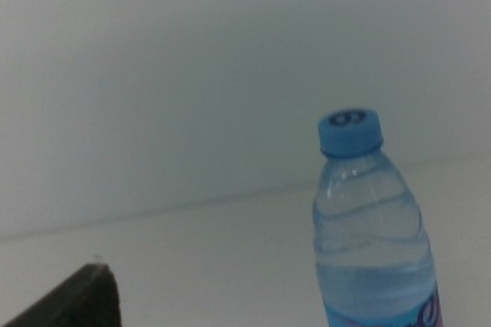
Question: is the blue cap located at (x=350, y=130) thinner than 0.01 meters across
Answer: no

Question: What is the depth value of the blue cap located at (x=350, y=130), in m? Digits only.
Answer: 0.322

